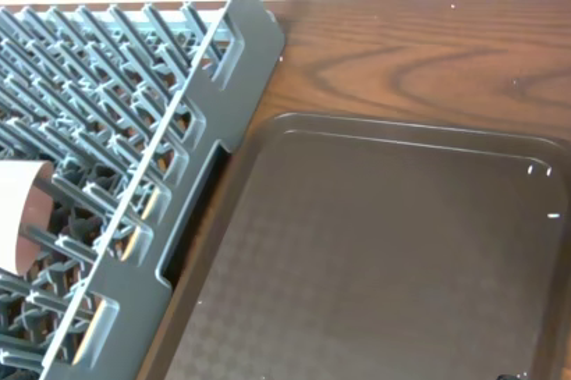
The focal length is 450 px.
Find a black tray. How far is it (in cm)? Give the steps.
Pixel: (379, 291)
Edge pixels: (171, 302), (565, 341)
Apparent size = √((565 - 171)² + (341 - 302)²) = 396 px
Physical size ≈ 31.5 cm
Depth = focal length × physical size / apparent size = 450 × 31.5 / 396 = 35.8 cm
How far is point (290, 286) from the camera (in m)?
0.395
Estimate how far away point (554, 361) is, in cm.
30.3
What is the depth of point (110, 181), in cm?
50.4
